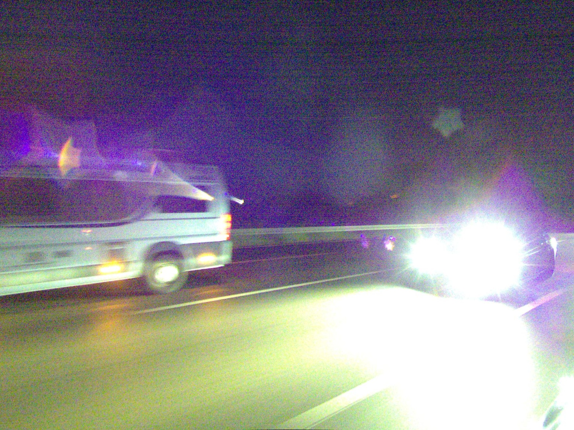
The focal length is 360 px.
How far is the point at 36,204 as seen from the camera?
17.9 ft

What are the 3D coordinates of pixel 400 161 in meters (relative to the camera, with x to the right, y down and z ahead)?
(11.22, -5.15, 35.08)

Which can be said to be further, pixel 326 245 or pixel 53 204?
pixel 326 245

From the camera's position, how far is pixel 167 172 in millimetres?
6809

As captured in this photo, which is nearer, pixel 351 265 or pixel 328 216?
pixel 351 265

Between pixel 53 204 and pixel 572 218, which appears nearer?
pixel 53 204

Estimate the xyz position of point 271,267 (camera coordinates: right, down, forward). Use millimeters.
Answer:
(-419, 1374, 9714)

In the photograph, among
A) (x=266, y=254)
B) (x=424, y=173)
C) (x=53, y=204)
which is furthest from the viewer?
(x=424, y=173)

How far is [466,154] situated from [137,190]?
50079 mm

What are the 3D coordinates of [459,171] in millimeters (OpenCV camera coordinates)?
(23139, -5629, 47526)

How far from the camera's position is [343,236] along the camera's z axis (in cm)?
2201

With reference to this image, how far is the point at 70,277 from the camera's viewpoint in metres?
5.72

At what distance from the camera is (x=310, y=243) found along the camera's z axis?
709 inches

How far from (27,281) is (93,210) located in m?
1.36

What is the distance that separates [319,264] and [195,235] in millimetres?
4378

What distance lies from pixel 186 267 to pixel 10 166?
10.4 feet

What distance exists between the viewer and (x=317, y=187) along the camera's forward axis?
979 inches

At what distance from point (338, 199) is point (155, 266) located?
1947 centimetres

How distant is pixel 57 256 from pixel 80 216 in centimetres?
66

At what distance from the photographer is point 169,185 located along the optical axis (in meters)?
6.79

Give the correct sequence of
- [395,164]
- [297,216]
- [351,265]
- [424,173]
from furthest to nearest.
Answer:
1. [424,173]
2. [395,164]
3. [297,216]
4. [351,265]

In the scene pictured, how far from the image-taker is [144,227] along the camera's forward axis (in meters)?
6.47

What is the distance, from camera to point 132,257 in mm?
6362
